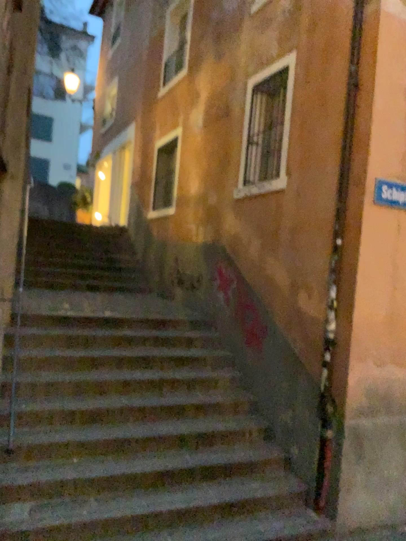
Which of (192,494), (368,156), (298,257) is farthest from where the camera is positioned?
(298,257)

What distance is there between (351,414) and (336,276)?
1178mm

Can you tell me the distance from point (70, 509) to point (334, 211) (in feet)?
10.3

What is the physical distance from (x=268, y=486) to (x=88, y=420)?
1.65 metres

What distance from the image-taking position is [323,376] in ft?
13.2

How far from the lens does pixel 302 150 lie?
4508mm

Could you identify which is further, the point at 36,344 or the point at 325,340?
the point at 36,344

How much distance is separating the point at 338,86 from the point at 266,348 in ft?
8.62

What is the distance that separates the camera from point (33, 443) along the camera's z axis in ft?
11.8

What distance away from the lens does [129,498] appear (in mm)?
3412

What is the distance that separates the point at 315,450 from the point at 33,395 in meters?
2.54

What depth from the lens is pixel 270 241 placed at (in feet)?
16.1

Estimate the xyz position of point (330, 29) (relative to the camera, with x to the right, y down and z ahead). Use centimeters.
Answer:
(118, -218, 423)

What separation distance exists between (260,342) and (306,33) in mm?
3182

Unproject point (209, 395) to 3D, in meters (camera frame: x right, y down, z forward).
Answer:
(0.07, 1.35, 4.72)

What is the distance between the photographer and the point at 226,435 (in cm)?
432

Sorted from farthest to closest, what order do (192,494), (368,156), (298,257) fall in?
(298,257), (368,156), (192,494)

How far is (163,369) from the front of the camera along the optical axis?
481cm

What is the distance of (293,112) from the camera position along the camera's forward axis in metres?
4.69

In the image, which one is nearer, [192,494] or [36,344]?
[192,494]

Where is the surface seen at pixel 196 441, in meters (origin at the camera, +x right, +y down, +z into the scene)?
(-0.05, 1.63, 4.18)

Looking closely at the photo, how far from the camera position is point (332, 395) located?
3809 millimetres
